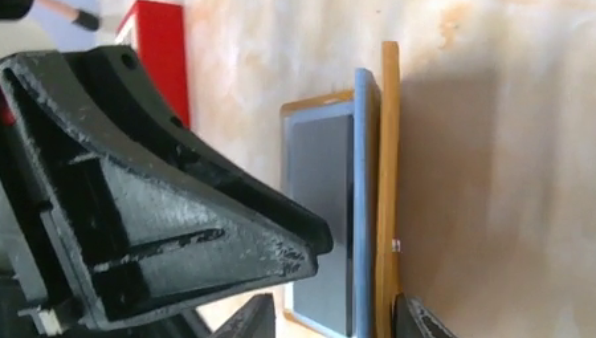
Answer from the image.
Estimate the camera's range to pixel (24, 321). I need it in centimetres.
Looks like 45.9 centimetres.
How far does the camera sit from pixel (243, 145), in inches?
Looks like 13.1 inches.
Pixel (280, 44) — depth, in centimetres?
Around 29.2 centimetres.
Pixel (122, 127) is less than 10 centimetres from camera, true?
No.
